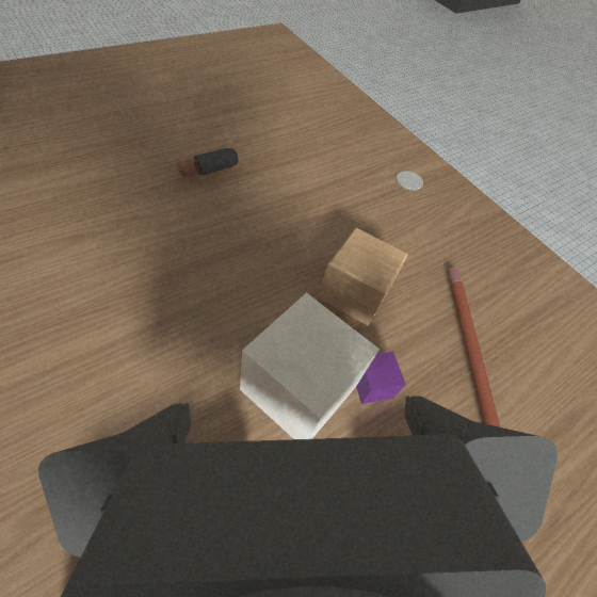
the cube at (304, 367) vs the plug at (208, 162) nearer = the cube
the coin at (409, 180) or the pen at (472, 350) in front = the pen
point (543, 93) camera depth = 81.5 in
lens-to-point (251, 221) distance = 12.5 in
